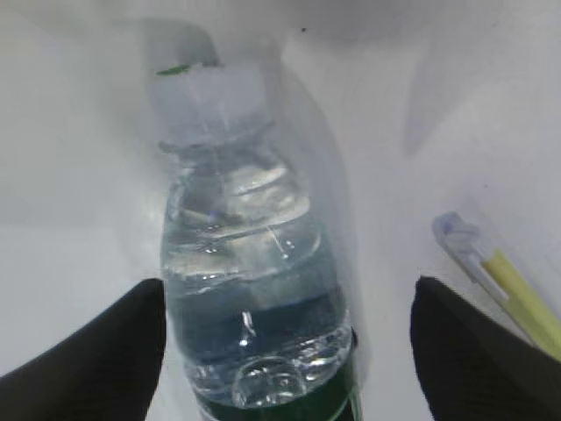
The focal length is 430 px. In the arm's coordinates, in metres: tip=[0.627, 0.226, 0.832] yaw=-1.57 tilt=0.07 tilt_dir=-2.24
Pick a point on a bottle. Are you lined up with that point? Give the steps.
Bottle: pixel (250, 228)
Where the gripper would land: (282, 248)
Offset right in the image ≈ -0.011 m
Offset up in the image ≈ 0.007 m
Image right, in the arm's axes = (cos(yaw), sin(yaw)) = (cos(-1.57), sin(-1.57)) = (0.001, -1.000)
Image up, in the arm's axes = (-sin(yaw), cos(yaw)) = (1.000, 0.001)
Move = offset right · image right + offset up · image up = -0.011 · (0.001, -1.000) + 0.007 · (1.000, 0.001) = (0.007, 0.011) m
Goal = tip + move = (0.627, 0.226) + (0.007, 0.011) = (0.634, 0.237) m
Distance to move = √(0.007² + 0.011²) = 0.013 m
Lined up (within 0.02 m)? 0.013 < 0.02, so yes
